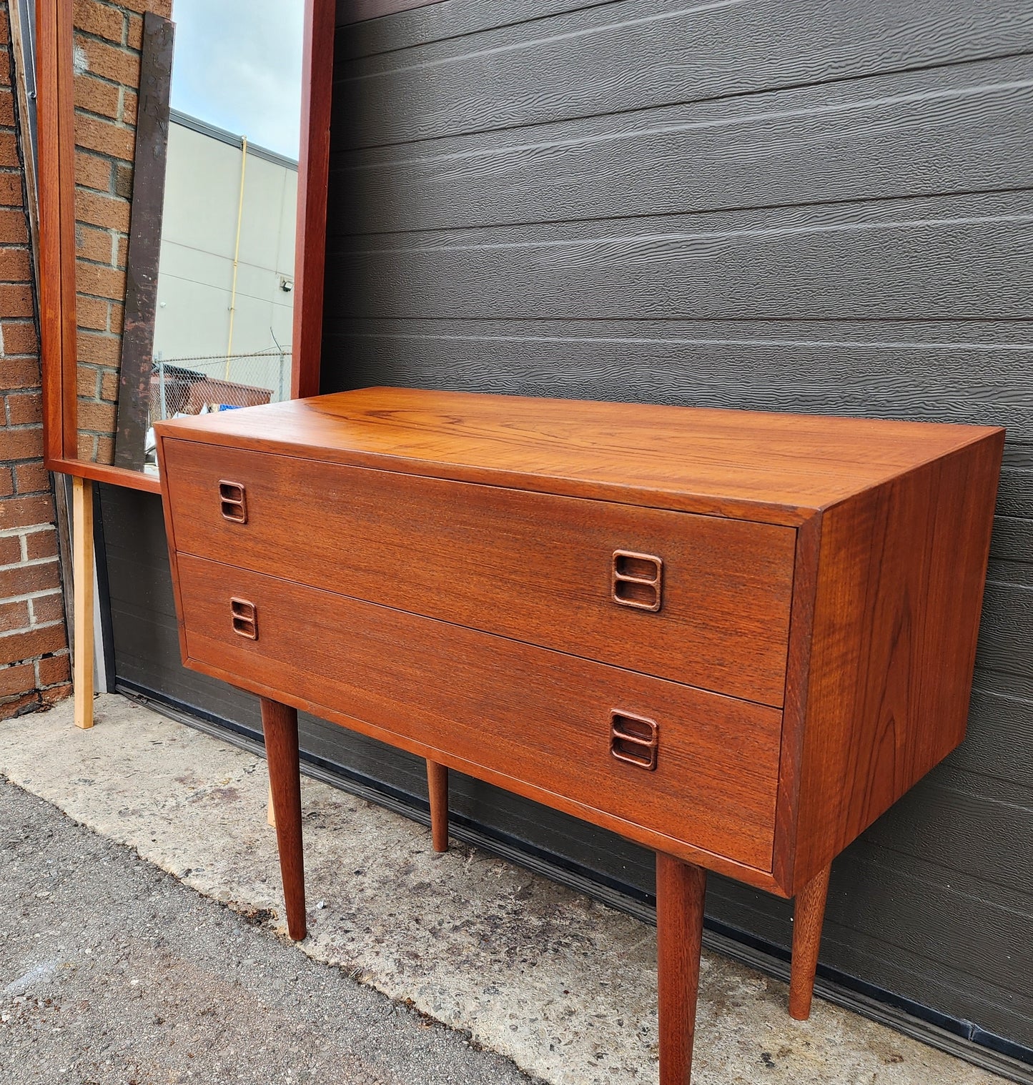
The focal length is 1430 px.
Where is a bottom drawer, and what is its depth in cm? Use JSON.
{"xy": [502, 706], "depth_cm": 169.6}
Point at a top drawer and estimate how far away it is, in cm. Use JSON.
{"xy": [506, 561], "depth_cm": 164.2}
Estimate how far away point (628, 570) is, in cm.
154.1
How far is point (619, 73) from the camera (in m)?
2.067
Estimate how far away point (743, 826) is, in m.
1.504
